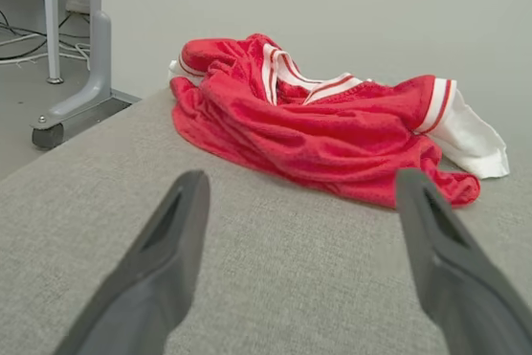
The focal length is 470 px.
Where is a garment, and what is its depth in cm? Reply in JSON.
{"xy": [323, 123], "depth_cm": 33.0}
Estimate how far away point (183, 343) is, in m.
0.215
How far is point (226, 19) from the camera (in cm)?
92.1
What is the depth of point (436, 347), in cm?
23.5
